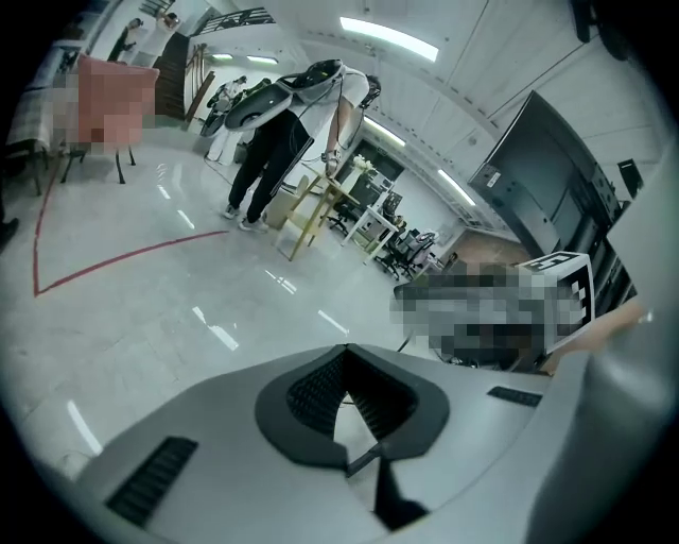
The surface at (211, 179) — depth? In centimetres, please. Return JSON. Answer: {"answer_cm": 149.4}
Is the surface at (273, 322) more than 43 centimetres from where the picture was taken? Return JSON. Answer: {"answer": true}
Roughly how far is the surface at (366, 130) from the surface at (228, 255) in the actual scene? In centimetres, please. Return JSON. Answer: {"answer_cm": 546.0}
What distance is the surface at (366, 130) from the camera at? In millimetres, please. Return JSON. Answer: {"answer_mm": 4094}
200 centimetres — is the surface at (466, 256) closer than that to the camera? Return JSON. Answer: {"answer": false}
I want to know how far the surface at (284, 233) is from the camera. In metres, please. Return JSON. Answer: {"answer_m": 1.665}
